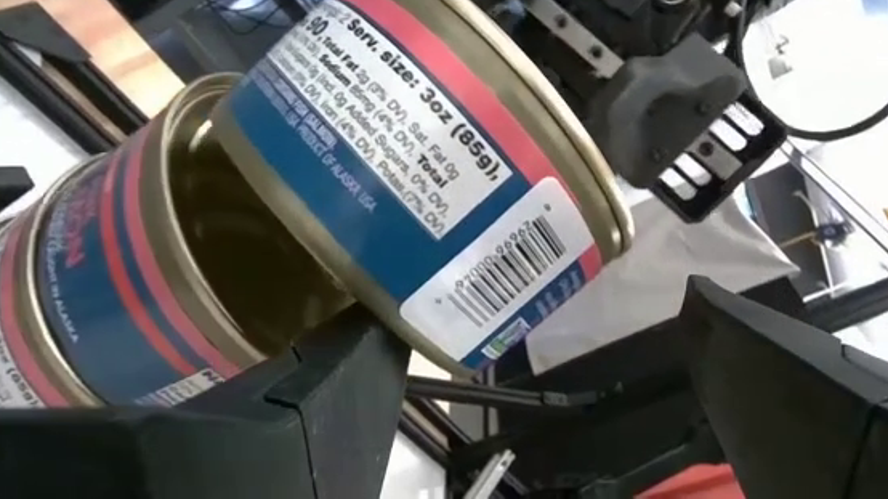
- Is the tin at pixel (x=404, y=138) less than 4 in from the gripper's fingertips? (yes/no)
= Yes
